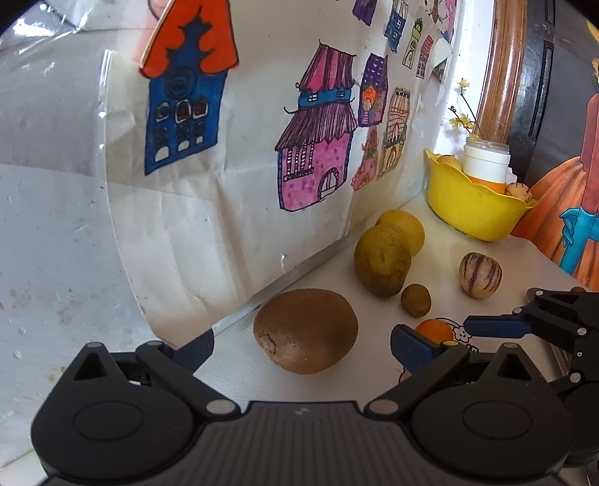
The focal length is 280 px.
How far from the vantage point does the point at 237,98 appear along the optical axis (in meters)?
0.106

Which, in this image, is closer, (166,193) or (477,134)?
(166,193)

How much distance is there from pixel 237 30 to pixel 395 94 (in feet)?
0.640

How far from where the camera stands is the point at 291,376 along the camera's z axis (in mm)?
161

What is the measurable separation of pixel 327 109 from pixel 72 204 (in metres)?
0.150

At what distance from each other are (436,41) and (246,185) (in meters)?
0.325

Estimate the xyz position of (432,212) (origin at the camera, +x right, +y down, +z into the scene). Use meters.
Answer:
(0.226, -0.080, 0.440)

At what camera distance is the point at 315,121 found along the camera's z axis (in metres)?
0.154

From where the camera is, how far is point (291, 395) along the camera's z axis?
0.492 ft

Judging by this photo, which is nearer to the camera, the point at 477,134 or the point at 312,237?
the point at 312,237

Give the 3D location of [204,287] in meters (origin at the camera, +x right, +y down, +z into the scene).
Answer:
(-0.045, 0.013, 0.124)

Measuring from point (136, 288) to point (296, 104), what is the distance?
0.121m

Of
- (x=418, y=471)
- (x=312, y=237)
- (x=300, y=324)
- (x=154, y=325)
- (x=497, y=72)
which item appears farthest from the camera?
(x=497, y=72)

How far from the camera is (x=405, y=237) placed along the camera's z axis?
248mm

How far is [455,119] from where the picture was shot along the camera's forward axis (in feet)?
1.261

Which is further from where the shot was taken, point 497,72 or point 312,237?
point 497,72

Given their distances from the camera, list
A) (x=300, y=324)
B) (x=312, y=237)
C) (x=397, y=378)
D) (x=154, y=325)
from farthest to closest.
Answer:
(x=312, y=237) > (x=397, y=378) > (x=300, y=324) > (x=154, y=325)

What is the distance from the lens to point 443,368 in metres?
0.074

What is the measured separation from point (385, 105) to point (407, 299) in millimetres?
173

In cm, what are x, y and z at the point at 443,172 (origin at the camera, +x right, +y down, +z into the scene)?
(21.4, -13.0, 36.6)

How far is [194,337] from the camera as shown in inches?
4.46

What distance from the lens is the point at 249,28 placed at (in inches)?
3.37

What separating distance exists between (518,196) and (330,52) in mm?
377
